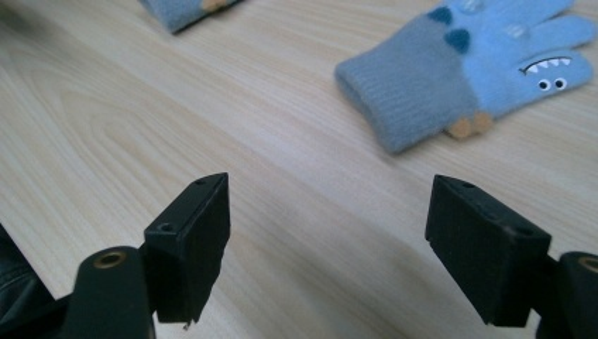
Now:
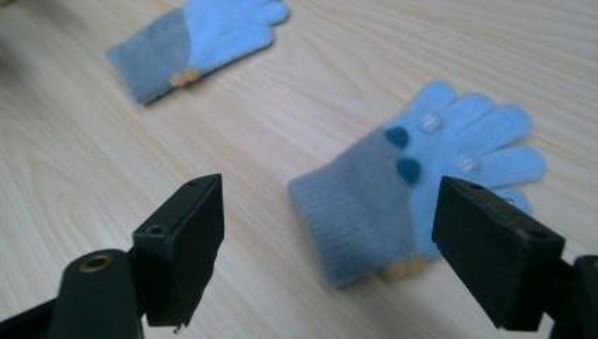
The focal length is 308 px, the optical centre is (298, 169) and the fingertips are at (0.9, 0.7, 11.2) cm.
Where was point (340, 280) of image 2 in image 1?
[404, 139]
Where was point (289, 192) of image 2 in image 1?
[337, 77]
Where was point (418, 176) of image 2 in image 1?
[468, 47]
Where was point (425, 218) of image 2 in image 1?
[483, 81]
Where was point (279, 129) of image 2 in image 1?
[315, 36]
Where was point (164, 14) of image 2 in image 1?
out of view
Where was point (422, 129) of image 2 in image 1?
[463, 10]
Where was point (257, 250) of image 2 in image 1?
[307, 137]
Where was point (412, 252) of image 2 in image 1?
[475, 108]
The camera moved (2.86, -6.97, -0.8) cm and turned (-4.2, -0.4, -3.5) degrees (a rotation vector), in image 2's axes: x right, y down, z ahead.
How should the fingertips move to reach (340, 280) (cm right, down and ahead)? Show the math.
In image 1: (404, 139)
Lens distortion: small
Without the rotation = (404, 139) rotated by (4.2, 0.4, 3.5) degrees = (410, 123)
Disparity in y = 123 - 280 = -157 px
Pixels from centre = 123 - 169 = -46 px
Depth = (focal length · move down - pixels from centre · move ahead) / disparity = (308 · (-6.97) - (-46) · (-0.8)) / (-157) = (-2146.76 - 36.8) / (-157) = -2183.56 / (-157) = 13.9 cm
Right of the camera = (x - centre x) · depth / focal length = (340 - 298) · 13.9 / 308 = 1.9 cm
Down from the camera = (y - centre y) · depth / focal length = (280 - 169) · 13.9 / 308 = 5.0 cm
From the fingertips = (right, down, depth) - fingertips = (1.9, 5.0, 13.9) - (0.9, 0.7, 11.2) = (1.0, 4.3, 2.7) cm
Between the fingers? no
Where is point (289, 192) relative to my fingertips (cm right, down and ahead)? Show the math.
In image 1: (337, 77)
Lens distortion: small
Without the rotation = (337, 77) rotated by (4.2, 0.4, 3.5) degrees = (347, 54)
Disparity in y = 54 - 192 = -138 px
Pixels from centre = 54 - 169 = -115 px
Depth = (focal length · move down - pixels from centre · move ahead) / disparity = (308 · (-6.97) - (-115) · (-0.8)) / (-138) = (-2146.76 - 92) / (-138) = -2238.76 / (-138) = 16.2 cm
Right of the camera = (x - centre x) · depth / focal length = (289 - 298) · 16.2 / 308 = -0.5 cm
Down from the camera = (y - centre y) · depth / focal length = (192 - 169) · 16.2 / 308 = 1.2 cm
From the fingertips = (right, down, depth) - fingertips = (-0.5, 1.2, 16.2) - (0.9, 0.7, 11.2) = (-1.4, 0.5, 5.0) cm
Between the fingers? no
